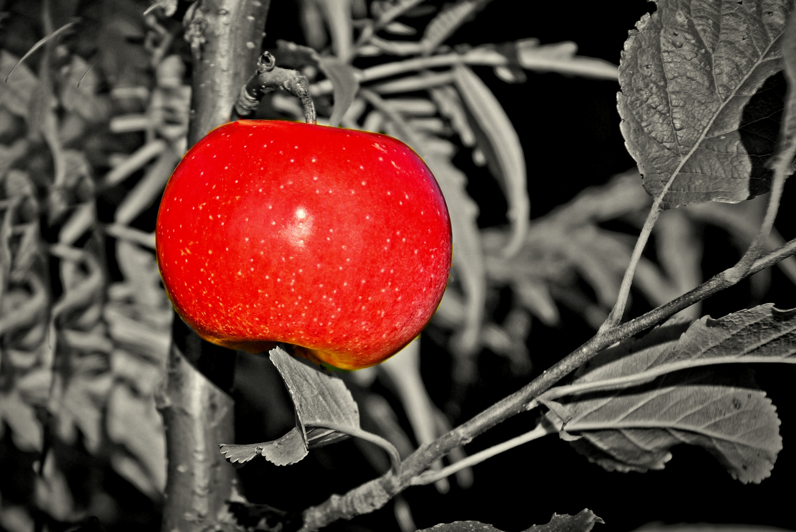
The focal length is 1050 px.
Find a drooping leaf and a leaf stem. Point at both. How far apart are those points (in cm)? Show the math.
Drooping leaf: pixel (673, 425), depth ≈ 27.7 cm
Leaf stem: pixel (482, 454), depth ≈ 26.9 cm
Gap in the image plane ≈ 5.1 cm
Depth gap = 27.7 − 26.9 = 0.8 cm
Distance = √(gap in the image plane² + depth gap²) = √(5.1² + 0.8²) = 5.2 cm
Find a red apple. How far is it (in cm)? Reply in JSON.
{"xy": [304, 240], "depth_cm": 25.8}
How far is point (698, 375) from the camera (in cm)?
27.6
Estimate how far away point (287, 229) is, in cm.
25.7
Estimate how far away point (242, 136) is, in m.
0.270
